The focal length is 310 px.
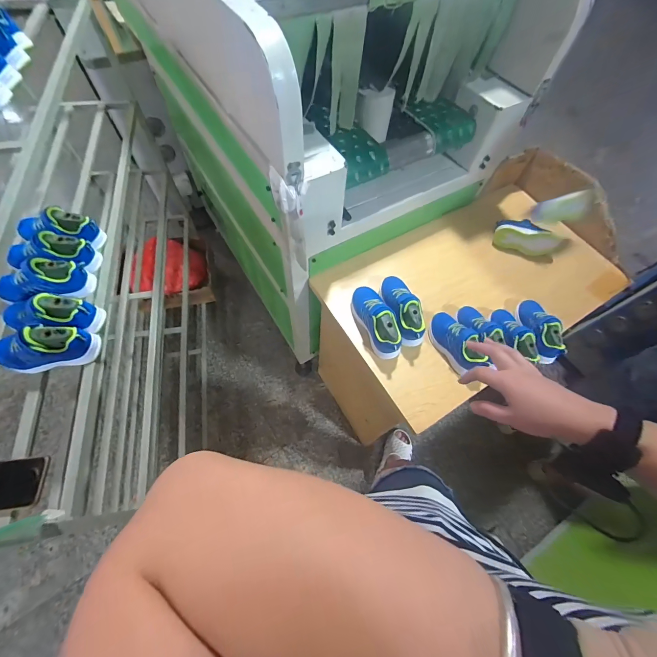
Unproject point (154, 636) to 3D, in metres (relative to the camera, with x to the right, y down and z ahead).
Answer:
(-0.071, 0.125, 0.125)

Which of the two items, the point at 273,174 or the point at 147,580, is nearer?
the point at 147,580

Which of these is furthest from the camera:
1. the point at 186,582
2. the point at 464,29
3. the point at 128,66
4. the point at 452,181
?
the point at 128,66

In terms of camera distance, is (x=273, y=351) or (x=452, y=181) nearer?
(x=452, y=181)

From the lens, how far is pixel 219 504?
0.159 meters

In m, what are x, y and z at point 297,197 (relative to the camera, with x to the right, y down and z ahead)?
(-0.058, -0.242, 0.565)

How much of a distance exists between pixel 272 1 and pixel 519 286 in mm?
840

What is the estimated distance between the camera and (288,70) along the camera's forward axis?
41.5 centimetres

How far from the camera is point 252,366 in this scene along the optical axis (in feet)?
4.767

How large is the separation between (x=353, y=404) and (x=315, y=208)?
73.5 cm

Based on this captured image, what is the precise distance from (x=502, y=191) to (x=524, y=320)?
50.1cm

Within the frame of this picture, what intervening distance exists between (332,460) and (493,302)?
2.914ft

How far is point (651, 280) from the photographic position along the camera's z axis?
3.825ft

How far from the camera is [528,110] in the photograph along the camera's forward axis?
0.773 m

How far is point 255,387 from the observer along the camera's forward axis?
1.406 meters

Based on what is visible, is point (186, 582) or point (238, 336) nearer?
point (186, 582)

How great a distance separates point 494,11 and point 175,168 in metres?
1.415

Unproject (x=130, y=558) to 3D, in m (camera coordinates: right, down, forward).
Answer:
(-0.093, 0.107, 0.144)

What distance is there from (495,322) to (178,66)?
3.396ft

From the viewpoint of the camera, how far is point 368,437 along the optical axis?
1182 mm

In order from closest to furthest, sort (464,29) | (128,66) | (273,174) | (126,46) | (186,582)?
1. (186,582)
2. (273,174)
3. (464,29)
4. (128,66)
5. (126,46)

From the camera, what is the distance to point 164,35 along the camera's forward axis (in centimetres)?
78.3

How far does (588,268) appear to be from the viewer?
847 mm
